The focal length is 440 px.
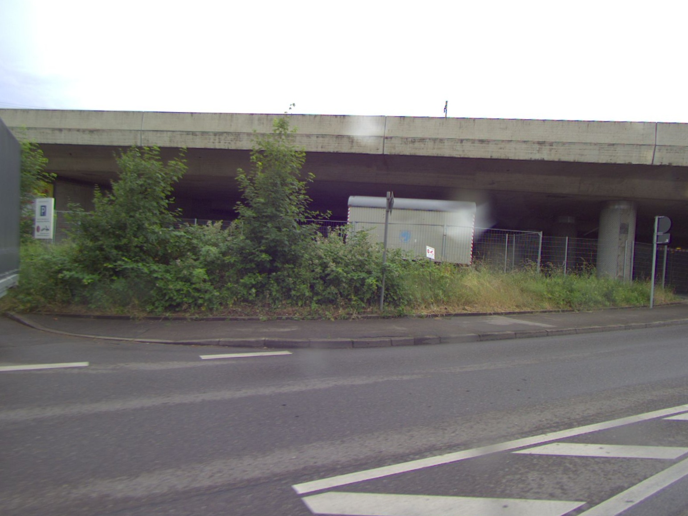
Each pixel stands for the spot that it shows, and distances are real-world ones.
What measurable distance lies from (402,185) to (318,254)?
15070 mm

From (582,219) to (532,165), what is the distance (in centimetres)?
1803

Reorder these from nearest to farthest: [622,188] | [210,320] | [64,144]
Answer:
[210,320]
[622,188]
[64,144]

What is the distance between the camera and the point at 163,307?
9.37 meters

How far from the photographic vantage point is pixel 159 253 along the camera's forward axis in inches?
425

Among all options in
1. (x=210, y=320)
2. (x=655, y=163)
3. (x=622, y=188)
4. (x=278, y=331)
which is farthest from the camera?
(x=622, y=188)

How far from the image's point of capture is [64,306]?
9.23 m

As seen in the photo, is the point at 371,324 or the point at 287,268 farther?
the point at 287,268

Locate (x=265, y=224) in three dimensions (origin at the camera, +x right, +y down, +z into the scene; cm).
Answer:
(-179, -73, 990)

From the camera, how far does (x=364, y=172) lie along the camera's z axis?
23.5 meters

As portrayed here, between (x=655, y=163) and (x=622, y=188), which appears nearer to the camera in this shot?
(x=655, y=163)

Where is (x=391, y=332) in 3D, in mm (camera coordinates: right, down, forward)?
(873, 1351, 8255)

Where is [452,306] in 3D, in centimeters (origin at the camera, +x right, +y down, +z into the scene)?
(280, 120, 1154)

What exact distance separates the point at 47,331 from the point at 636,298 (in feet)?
59.8

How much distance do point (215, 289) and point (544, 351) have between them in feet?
22.4

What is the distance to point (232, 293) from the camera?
9.82m

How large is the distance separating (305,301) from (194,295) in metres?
2.47

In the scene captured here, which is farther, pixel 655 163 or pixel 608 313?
pixel 655 163

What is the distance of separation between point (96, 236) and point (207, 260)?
2536mm

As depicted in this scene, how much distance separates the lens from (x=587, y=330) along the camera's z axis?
10335 millimetres

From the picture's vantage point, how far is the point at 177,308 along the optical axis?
9.38 m

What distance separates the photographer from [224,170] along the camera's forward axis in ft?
79.9

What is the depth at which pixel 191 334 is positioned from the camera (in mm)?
7514
